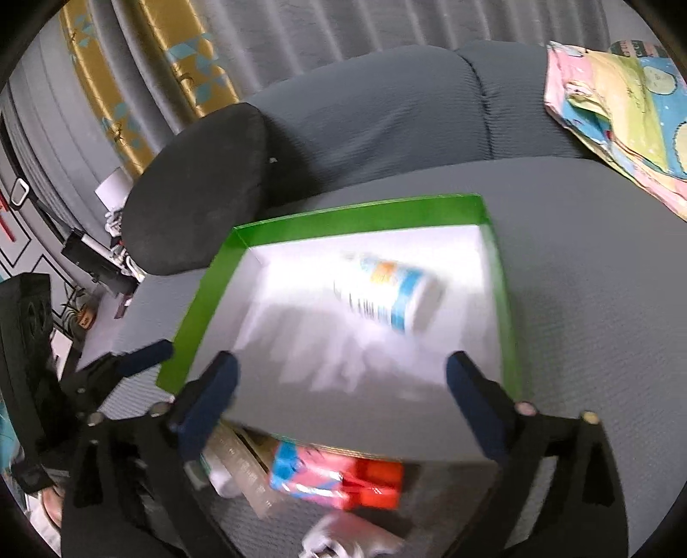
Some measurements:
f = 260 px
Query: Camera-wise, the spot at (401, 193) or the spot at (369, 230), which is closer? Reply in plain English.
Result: Out of the spot at (401, 193) and the spot at (369, 230), closest to the camera is the spot at (369, 230).
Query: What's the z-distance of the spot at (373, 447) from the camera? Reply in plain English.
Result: The spot at (373, 447) has a depth from the camera of 0.164 meters.
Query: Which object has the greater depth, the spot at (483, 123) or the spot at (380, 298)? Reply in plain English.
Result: From the camera's viewpoint, the farther of the spot at (483, 123) and the spot at (380, 298) is the spot at (483, 123).
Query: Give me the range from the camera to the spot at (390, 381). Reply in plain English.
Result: From the viewpoint of this photo, the spot at (390, 381) is 0.194 meters away.
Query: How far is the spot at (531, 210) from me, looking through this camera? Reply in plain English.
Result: The spot at (531, 210) appears at a camera distance of 0.258 meters.
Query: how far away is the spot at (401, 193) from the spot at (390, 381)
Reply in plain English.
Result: The 3D distance between the spot at (390, 381) and the spot at (401, 193) comes to 0.266 meters.
